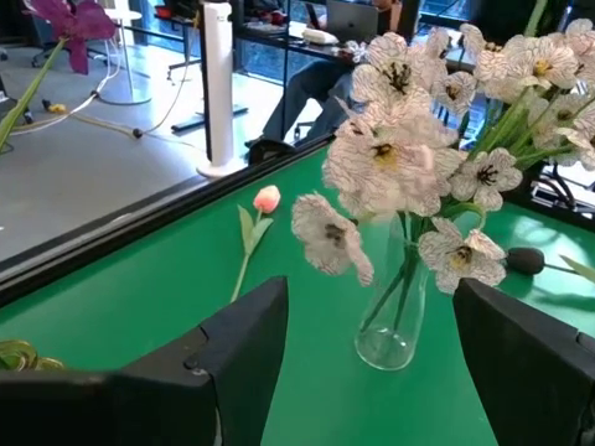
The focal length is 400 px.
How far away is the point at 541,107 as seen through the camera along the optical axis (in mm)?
222

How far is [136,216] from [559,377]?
542mm

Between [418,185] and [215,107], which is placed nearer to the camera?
[418,185]

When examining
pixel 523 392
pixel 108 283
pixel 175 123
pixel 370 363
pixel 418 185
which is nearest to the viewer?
pixel 523 392

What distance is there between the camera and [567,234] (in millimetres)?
608

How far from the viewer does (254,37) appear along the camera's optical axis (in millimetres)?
2459

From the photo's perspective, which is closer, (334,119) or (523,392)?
(523,392)

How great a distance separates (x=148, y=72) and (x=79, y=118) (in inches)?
55.97

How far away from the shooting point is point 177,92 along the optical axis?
3989mm

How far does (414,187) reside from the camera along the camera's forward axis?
0.686 feet

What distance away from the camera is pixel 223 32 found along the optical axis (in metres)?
2.312

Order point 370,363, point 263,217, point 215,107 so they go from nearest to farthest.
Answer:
point 370,363 → point 263,217 → point 215,107

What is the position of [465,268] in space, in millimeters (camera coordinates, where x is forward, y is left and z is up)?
(222, -96, -26)

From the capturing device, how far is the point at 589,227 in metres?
0.623

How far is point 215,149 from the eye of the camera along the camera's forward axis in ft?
9.053

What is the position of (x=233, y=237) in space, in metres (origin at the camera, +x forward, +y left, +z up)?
(0.536, 0.083, -0.019)

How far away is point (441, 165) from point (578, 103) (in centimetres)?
8.9

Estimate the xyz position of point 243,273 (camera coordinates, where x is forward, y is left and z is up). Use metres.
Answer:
(0.477, 0.063, -0.059)

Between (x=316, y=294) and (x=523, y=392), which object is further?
(x=316, y=294)

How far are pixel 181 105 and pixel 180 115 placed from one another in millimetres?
256

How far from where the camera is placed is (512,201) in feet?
2.234

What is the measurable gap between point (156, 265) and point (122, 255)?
47 mm

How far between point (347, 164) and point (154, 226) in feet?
1.293
